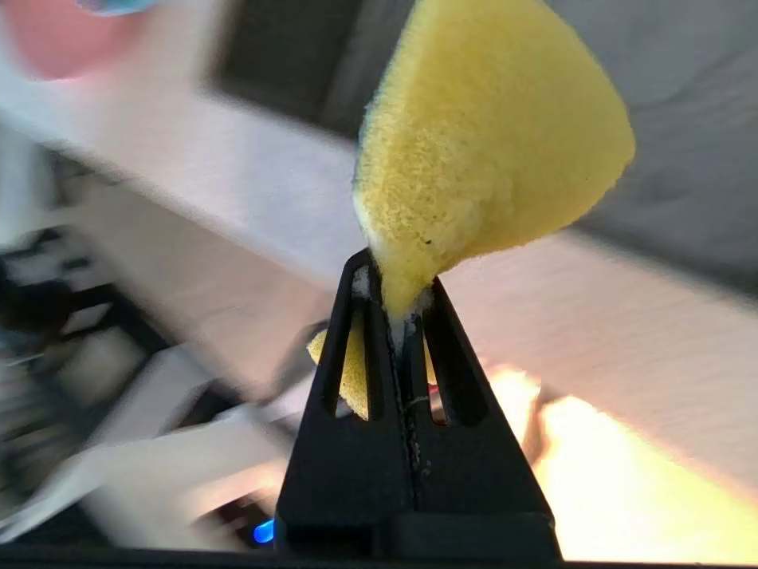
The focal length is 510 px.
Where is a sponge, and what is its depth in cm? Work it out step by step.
Position in the image: (498, 138)
Endpoints: (353, 196), (590, 54)
Size in the image = sqrt((590 - 353)**2 + (196 - 54)**2) = 276 px
Real size ~ 5.5 cm
Distance from the camera = focal length * real size / size in the image = 510 * 5.5 / 276 = 10.2 cm
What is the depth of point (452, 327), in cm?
9.7
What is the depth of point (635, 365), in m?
0.321
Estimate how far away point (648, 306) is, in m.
0.314
